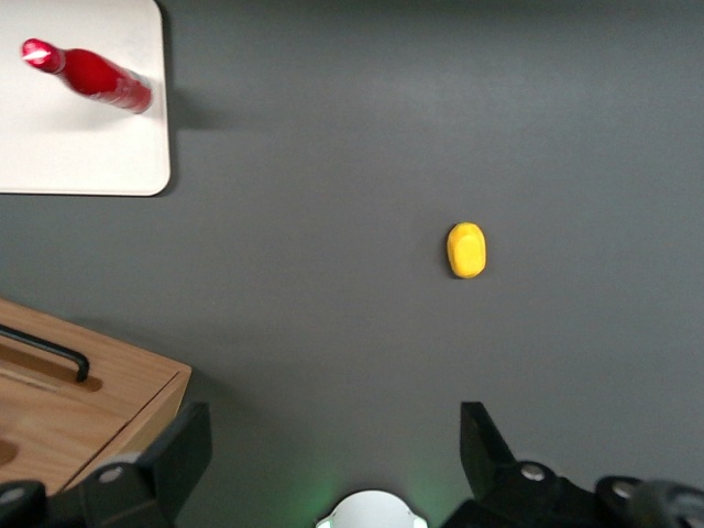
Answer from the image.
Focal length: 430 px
In this picture, how far from the camera is pixel (x=172, y=21)? -> About 56.6cm.
What distance is pixel (x=418, y=141) from the camera at? -> 60.6cm, roughly.
If you measured from the camera, how much farther would pixel (x=435, y=407) be than pixel (x=569, y=34)? -> 10.0cm.
How much distance separates the camera from pixel (x=495, y=274)? -> The camera is 64.7cm from pixel (x=495, y=274).
